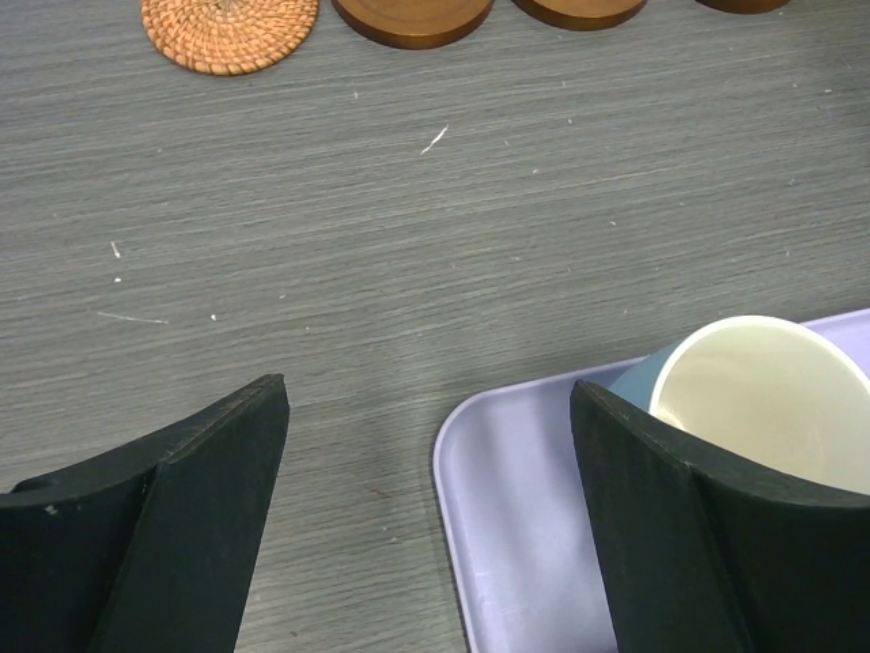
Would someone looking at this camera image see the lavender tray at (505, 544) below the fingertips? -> Yes.
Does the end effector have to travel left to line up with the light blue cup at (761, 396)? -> No.
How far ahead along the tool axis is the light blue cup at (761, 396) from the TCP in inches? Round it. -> 1
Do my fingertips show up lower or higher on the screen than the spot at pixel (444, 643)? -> Higher.
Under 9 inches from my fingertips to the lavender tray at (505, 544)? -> Yes.
